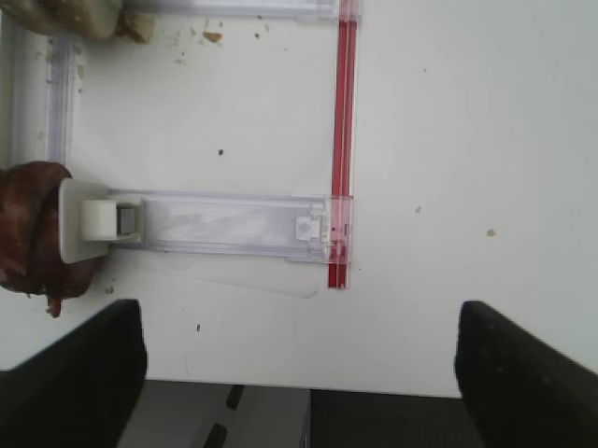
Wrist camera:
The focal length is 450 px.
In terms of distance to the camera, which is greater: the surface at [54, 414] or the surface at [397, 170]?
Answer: In this photo, of the surface at [54, 414] and the surface at [397, 170], the more distant one is the surface at [397, 170].
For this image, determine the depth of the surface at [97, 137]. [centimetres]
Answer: The surface at [97, 137] appears at a camera distance of 26.3 cm.
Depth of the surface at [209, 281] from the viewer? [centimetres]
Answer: The range from the camera to the surface at [209, 281] is 26.2 cm.
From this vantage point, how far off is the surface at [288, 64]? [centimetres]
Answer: Measured from the camera, the surface at [288, 64] is 26.1 cm away.
